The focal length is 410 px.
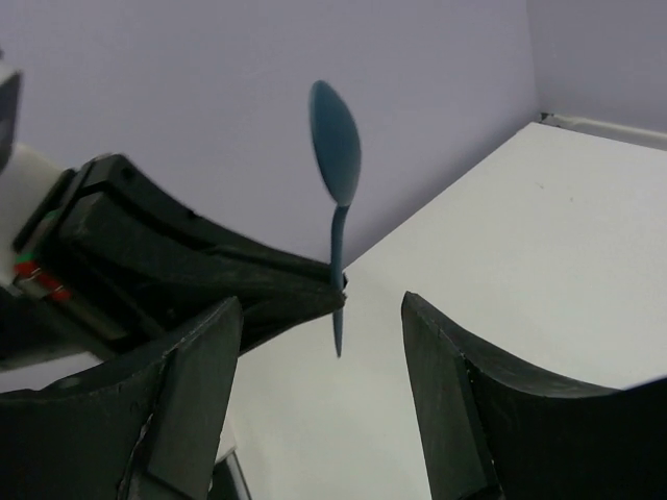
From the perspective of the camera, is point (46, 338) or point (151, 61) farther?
point (151, 61)

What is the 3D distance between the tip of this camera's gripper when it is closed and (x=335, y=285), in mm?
57

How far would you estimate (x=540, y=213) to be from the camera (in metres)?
0.574

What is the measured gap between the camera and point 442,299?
541 millimetres

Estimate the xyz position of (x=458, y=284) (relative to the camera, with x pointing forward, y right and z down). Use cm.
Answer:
(54.7, 16.3, 4.3)

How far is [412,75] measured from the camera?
2.001ft

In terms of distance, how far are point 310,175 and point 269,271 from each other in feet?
1.402

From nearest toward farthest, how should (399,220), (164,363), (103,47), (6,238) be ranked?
(164,363) < (6,238) < (103,47) < (399,220)

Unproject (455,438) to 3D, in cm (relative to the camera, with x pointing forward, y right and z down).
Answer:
(8.4, 2.5, 3.8)

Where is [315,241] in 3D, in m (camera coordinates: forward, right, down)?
(0.656, -0.032, -0.019)

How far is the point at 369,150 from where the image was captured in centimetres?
63.1

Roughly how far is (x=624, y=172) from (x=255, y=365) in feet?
1.919

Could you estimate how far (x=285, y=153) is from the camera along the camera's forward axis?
571 mm

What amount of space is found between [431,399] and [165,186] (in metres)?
0.484

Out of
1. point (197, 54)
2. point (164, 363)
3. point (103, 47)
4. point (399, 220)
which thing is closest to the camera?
point (164, 363)

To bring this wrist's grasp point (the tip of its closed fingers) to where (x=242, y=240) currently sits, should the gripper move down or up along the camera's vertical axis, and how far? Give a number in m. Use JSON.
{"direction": "up", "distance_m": 0.025}

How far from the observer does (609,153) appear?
1.959 ft

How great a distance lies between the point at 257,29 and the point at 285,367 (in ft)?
1.427

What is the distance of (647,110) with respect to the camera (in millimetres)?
606

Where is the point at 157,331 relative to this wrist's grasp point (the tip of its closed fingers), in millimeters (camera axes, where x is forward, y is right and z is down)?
(26, -71, 15)

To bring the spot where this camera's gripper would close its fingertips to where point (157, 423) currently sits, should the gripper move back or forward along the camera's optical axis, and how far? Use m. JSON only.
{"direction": "back", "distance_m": 0.069}

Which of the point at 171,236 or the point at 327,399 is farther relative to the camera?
the point at 327,399

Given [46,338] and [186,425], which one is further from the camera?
[46,338]

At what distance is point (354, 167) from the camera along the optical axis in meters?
0.152

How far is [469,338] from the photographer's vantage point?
10.1cm

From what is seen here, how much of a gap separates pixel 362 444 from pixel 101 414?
0.434m

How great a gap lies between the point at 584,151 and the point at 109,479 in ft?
2.366
